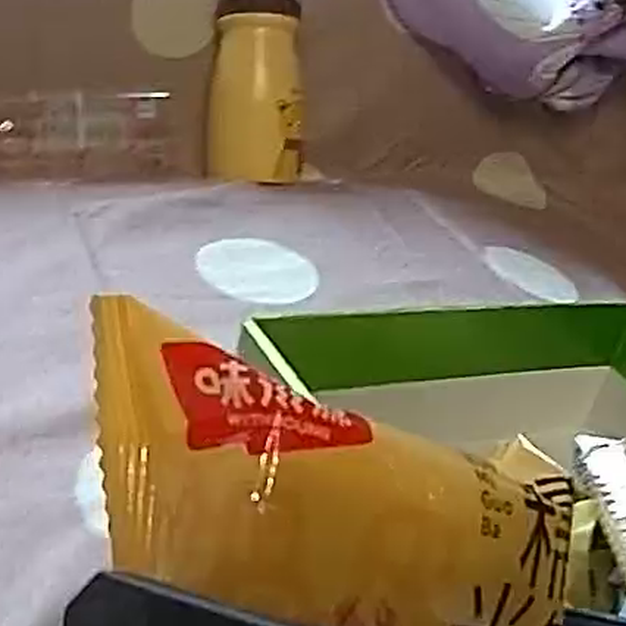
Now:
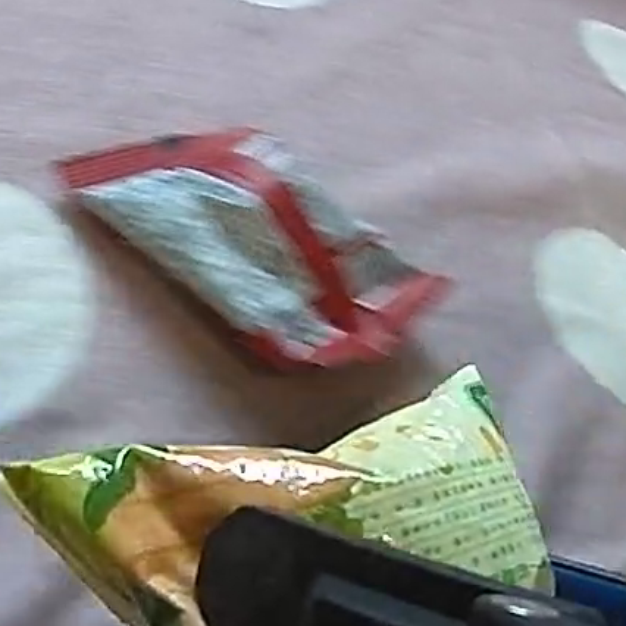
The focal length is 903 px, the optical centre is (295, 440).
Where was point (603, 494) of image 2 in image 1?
out of view
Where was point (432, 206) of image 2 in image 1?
out of view
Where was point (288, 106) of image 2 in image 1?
out of view
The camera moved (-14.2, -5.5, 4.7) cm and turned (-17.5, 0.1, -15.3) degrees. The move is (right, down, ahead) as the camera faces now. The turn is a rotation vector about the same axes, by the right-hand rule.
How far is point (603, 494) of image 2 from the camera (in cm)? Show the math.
Match in image 1: out of view, so can't triangulate
Estimated depth: about 22.6 cm
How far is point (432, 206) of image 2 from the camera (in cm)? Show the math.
Match in image 1: out of view, so can't triangulate
Estimated depth: about 25.7 cm
